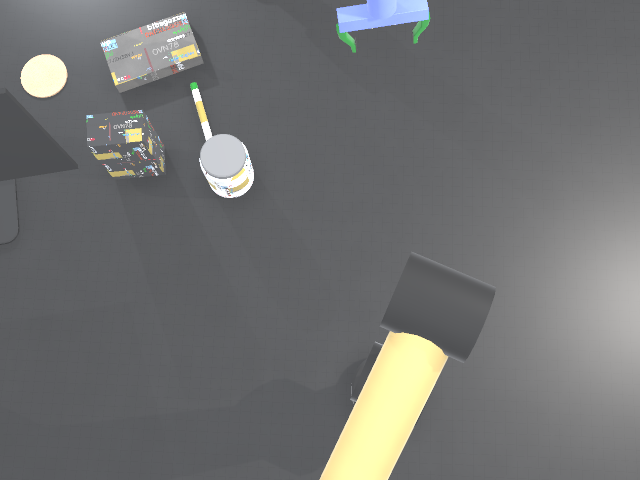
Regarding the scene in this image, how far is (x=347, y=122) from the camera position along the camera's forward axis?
5.096ft

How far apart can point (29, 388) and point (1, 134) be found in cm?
47.4

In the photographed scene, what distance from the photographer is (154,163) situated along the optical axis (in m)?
1.471

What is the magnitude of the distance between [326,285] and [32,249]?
550 millimetres

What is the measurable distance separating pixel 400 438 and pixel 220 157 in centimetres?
64.2

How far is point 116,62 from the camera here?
61.19 inches

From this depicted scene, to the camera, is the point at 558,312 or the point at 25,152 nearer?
the point at 25,152

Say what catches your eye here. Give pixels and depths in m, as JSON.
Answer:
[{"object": "box", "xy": [126, 144], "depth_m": 1.370}, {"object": "jar", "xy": [226, 165], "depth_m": 1.409}]

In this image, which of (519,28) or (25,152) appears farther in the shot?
(519,28)

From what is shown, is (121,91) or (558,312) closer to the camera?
(558,312)

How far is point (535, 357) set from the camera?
1.439 metres

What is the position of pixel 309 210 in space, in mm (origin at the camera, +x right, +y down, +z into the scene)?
(-20, -55, 1513)

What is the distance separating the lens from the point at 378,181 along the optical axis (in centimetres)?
152.3

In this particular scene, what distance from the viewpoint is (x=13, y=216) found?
151.2 cm

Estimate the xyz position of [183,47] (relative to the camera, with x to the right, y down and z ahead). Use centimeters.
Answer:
(-26.2, -37.0, 155.9)

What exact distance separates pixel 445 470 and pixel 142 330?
58.9 cm

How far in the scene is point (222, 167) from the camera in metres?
1.409

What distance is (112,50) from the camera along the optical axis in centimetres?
156.0
